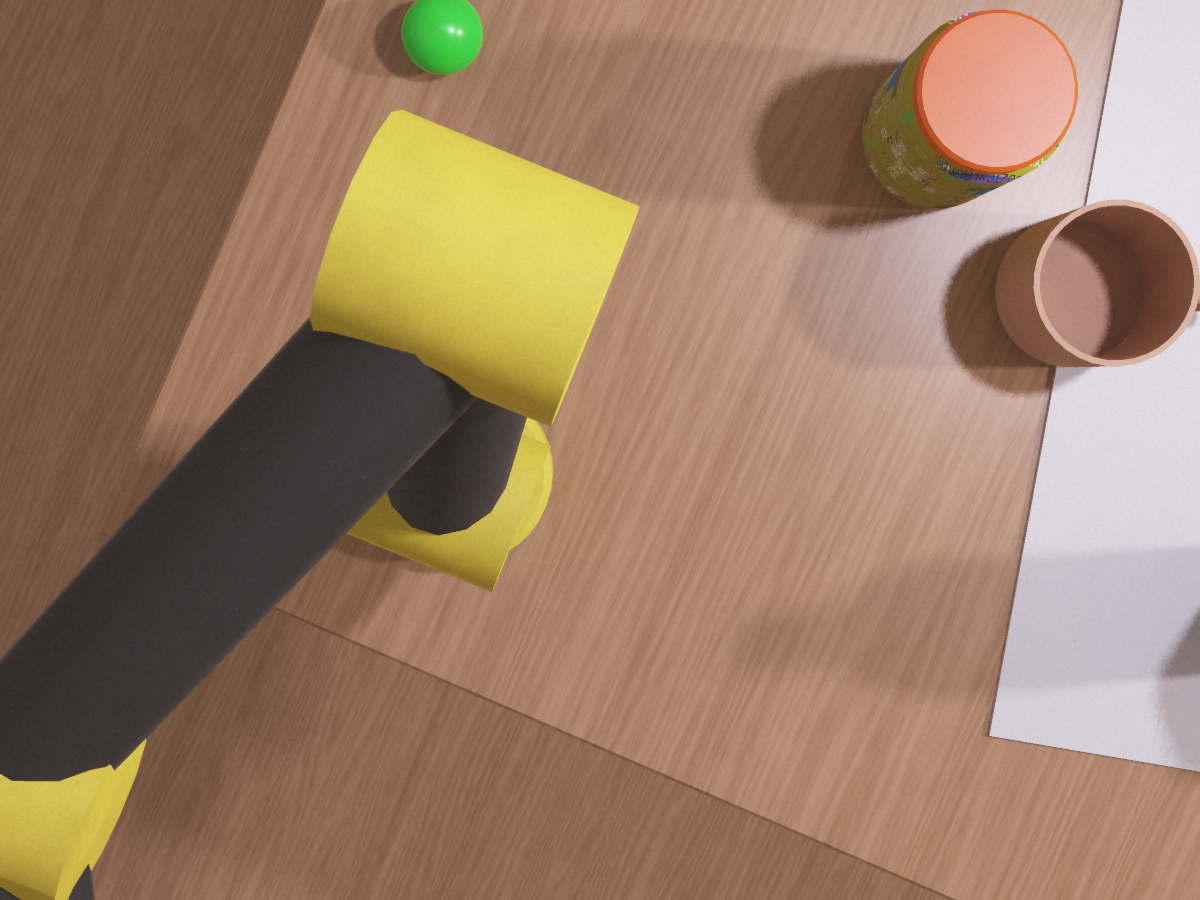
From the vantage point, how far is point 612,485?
944 mm

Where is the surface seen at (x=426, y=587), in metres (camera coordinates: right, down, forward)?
(-0.095, 0.075, 0.947)

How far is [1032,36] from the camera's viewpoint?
0.79m

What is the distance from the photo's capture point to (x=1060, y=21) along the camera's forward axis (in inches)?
36.80

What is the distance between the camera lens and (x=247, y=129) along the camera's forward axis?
1666 millimetres

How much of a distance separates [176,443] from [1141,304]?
529 mm

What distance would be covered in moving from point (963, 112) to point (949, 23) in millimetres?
48

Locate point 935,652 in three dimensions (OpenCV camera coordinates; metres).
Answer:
(0.184, 0.111, 0.949)

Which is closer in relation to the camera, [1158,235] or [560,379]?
[560,379]

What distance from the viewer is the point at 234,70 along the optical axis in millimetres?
1663

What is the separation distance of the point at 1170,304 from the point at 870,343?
15.6 centimetres

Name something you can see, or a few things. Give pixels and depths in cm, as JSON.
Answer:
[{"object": "jar", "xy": [971, 109], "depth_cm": 78.9}]

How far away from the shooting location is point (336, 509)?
547 millimetres

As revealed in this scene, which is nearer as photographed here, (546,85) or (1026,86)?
(1026,86)

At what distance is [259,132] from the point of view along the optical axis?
1.67 m

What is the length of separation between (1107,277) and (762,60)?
0.722 feet

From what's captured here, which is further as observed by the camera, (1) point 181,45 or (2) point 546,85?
(1) point 181,45

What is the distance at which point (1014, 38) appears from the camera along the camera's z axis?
788mm
